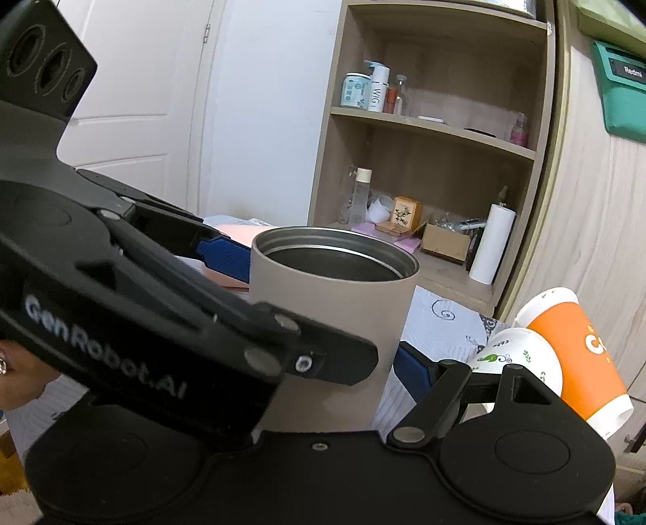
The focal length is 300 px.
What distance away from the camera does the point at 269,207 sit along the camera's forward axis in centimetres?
124.9

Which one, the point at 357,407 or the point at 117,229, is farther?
the point at 357,407

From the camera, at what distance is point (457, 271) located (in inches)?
25.73

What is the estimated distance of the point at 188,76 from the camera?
40.19 inches

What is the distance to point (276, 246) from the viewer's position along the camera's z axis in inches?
5.21

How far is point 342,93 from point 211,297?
27.68 inches

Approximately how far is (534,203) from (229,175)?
48.28 inches

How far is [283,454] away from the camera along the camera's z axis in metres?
0.052

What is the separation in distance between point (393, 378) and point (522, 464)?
17.8 cm

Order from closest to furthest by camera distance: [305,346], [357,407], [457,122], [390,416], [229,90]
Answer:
[305,346], [357,407], [390,416], [457,122], [229,90]

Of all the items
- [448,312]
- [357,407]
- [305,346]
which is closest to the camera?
[305,346]

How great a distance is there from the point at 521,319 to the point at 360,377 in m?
0.213

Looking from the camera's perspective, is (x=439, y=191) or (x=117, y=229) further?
(x=439, y=191)

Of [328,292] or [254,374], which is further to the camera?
[328,292]

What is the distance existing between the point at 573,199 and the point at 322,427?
1.763ft

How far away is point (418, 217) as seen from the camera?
0.819m

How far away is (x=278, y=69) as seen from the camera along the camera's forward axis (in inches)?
39.33

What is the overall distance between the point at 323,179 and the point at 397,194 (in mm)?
276

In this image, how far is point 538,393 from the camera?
2.59 inches

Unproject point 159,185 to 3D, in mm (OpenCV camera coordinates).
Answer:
(-719, -426, 1160)

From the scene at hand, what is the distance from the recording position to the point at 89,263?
0.044 m

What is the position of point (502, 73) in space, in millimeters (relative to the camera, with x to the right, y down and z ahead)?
(506, -574, 571)

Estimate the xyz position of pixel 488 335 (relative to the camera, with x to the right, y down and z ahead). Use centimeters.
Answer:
(17.8, 5.8, 27.9)
